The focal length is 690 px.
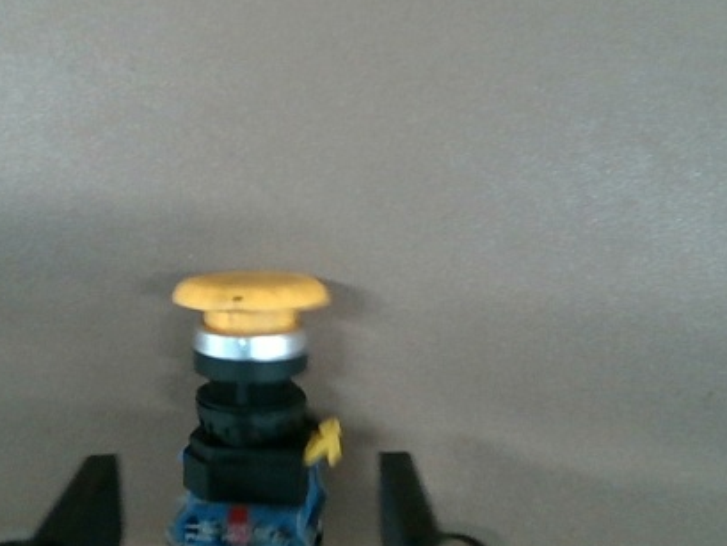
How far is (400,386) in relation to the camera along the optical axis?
0.20 meters

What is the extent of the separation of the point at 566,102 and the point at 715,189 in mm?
45

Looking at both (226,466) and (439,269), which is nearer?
(226,466)

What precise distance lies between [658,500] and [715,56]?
120mm

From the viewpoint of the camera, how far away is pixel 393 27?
188 mm

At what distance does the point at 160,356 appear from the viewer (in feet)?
0.64

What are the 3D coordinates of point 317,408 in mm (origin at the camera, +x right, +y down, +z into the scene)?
(-13, 38, 195)

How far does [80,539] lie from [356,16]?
14.5 centimetres

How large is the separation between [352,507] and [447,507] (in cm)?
2.6

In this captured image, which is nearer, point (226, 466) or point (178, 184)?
point (226, 466)

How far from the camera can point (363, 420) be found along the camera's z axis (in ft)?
0.64

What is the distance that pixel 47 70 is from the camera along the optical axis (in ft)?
0.62

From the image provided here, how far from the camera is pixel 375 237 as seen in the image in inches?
7.57

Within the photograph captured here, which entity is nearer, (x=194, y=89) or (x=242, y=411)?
(x=242, y=411)

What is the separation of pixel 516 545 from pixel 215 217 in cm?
12.3

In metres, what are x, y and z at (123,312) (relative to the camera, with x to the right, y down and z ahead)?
(-0.069, 0.011, 0.193)

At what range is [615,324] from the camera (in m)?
0.19

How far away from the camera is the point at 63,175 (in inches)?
7.49

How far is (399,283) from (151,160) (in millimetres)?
78

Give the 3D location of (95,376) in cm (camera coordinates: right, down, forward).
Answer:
(-7.8, 3.0, 19.5)

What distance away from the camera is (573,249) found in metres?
0.19
